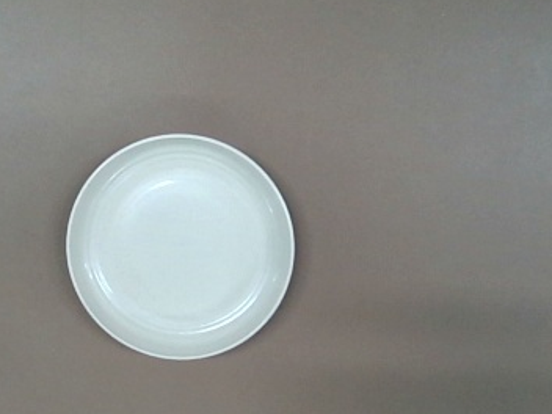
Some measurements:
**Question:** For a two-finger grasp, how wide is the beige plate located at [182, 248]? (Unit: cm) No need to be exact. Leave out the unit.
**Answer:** 20

